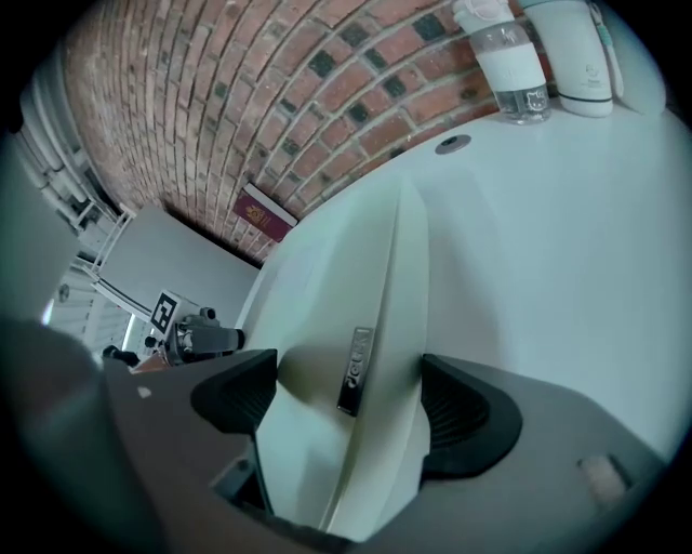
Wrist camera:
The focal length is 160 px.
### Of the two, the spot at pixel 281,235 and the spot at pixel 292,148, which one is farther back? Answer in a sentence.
Of the two, the spot at pixel 281,235 and the spot at pixel 292,148, the farther is the spot at pixel 281,235.

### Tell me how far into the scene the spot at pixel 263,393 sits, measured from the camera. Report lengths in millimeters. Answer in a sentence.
The spot at pixel 263,393 has a depth from the camera of 60 mm.

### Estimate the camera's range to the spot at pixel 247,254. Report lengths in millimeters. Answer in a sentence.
The camera's distance to the spot at pixel 247,254 comes out to 978 mm.

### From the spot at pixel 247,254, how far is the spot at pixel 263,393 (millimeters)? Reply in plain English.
Straight-line distance, the spot at pixel 247,254 to the spot at pixel 263,393: 1130 mm.

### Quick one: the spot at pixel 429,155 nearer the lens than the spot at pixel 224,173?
Yes.

